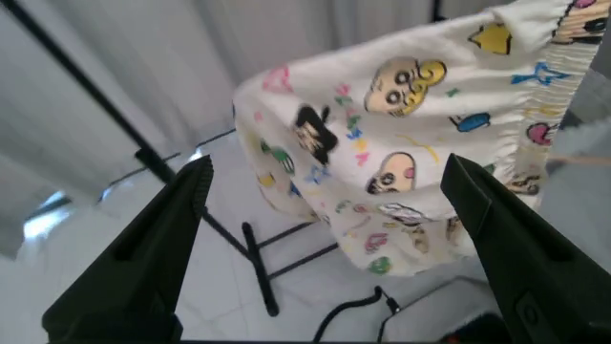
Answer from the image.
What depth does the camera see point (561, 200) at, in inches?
44.5 in

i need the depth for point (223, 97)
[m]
1.546 m

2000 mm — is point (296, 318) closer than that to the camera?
yes

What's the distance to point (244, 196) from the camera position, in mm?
1447 mm

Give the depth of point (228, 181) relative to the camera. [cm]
152.0 cm

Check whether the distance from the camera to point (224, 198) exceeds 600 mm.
yes

